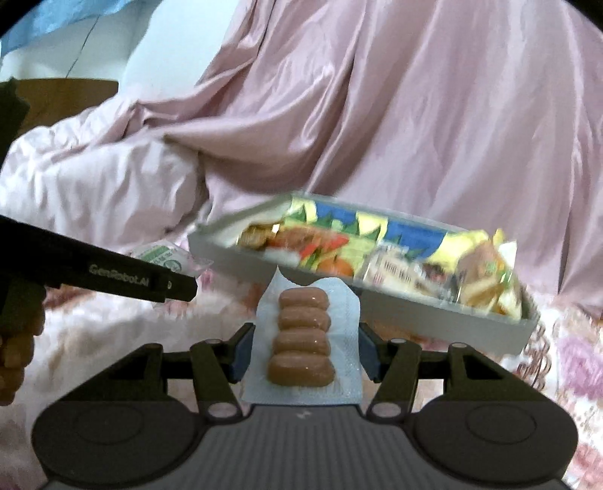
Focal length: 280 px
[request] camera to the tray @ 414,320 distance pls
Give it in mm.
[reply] About 200 mm
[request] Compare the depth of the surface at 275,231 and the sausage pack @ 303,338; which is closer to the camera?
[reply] The sausage pack @ 303,338
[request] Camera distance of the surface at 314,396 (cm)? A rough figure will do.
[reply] About 11 cm
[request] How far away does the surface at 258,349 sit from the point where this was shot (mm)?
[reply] About 128 mm
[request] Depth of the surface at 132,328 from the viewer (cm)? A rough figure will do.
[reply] About 24 cm
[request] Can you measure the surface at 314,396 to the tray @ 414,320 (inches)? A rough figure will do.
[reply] About 5 in
